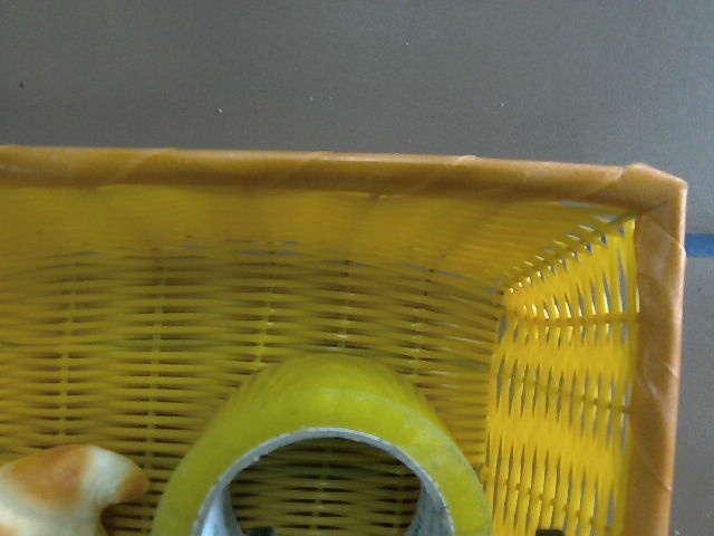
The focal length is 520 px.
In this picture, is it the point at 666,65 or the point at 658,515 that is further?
the point at 666,65

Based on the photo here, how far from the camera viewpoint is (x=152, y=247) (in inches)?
7.84

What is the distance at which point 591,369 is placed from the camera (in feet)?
0.57

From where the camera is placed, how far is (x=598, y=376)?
171mm

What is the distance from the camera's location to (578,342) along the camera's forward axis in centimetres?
18.0

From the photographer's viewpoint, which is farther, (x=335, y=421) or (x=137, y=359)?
(x=137, y=359)

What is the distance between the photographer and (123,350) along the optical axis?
205mm

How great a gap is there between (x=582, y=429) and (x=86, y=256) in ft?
0.63

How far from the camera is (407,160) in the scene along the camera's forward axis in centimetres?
14.9

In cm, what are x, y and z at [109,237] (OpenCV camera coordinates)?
(-9.0, -1.1, 18.8)

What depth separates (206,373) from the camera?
0.21m

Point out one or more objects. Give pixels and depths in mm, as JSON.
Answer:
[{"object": "roll", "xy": [322, 412], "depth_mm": 158}]

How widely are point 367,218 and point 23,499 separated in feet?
0.49

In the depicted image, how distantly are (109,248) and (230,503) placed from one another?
0.362ft

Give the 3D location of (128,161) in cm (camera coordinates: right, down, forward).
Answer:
(-6.5, -3.0, 14.5)

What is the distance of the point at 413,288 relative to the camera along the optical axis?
0.21 metres

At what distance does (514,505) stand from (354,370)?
8.3cm
